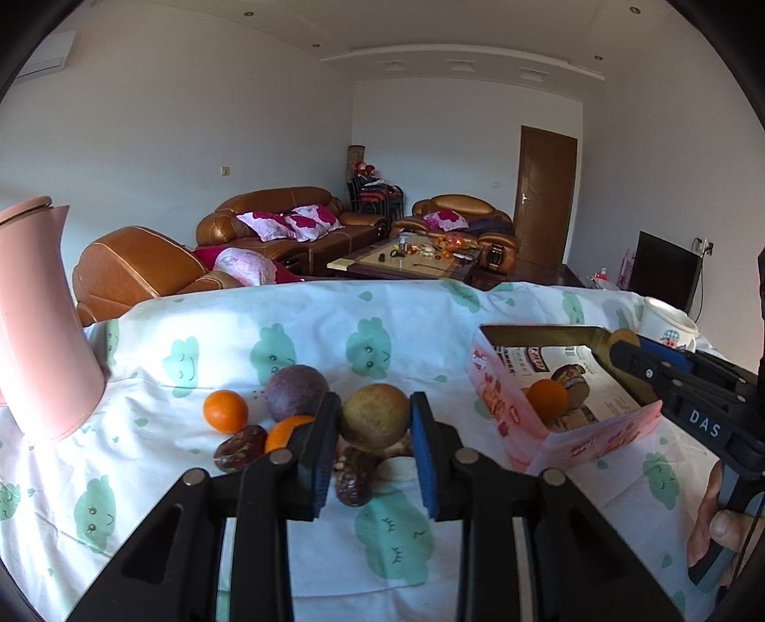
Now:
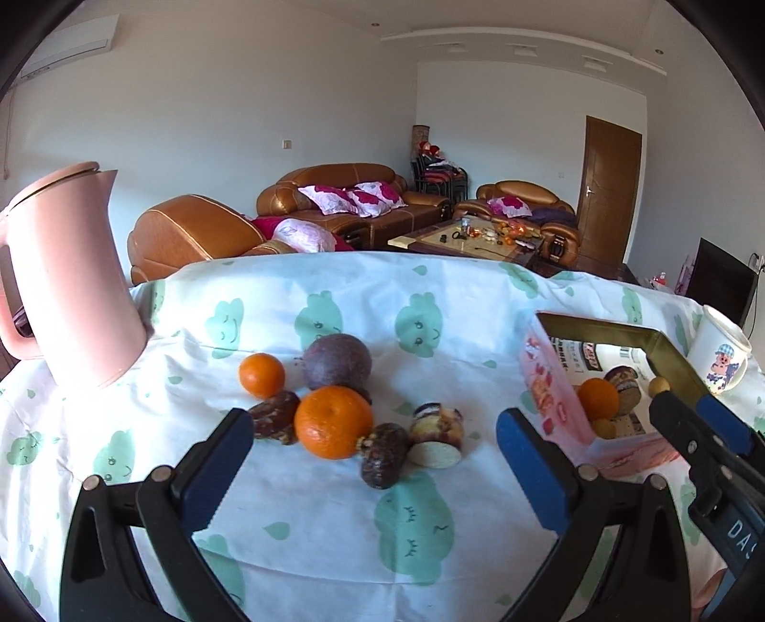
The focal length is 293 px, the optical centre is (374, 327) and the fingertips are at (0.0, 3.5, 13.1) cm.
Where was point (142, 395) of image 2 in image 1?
[110, 440]
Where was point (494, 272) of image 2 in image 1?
[437, 292]
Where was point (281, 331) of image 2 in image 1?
[238, 366]
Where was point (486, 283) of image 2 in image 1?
[429, 303]
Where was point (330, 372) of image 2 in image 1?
[292, 403]
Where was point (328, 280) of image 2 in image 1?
[278, 313]
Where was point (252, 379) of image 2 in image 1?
[217, 416]
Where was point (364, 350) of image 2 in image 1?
[321, 378]
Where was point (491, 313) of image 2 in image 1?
[437, 331]
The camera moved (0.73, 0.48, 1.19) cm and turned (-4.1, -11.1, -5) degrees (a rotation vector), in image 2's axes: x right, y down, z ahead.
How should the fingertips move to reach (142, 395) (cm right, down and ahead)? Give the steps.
In image 1: (110, 440)
Lens distortion: too large to triangulate
Depth ≈ 18.9 cm
Right of the camera ≈ -19.9 cm
Down from the camera ≈ 5.9 cm
Offset = (right, down, depth) - fingertips = (-19.9, 5.9, 18.9) - (0.0, 3.5, 13.1) = (-19.9, 2.4, 5.8) cm
If I closed now, would that point be between the fingertips? no
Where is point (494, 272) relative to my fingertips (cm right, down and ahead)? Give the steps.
In image 1: (437, 292)
Lens distortion: too large to triangulate
Depth ≈ 27.3 cm
Right of the camera ≈ 12.1 cm
Down from the camera ≈ -5.5 cm
Offset = (right, down, depth) - fingertips = (12.1, -5.5, 27.3) - (0.0, 3.5, 13.1) = (12.1, -9.0, 14.2) cm
If I closed now, would that point be between the fingertips? no
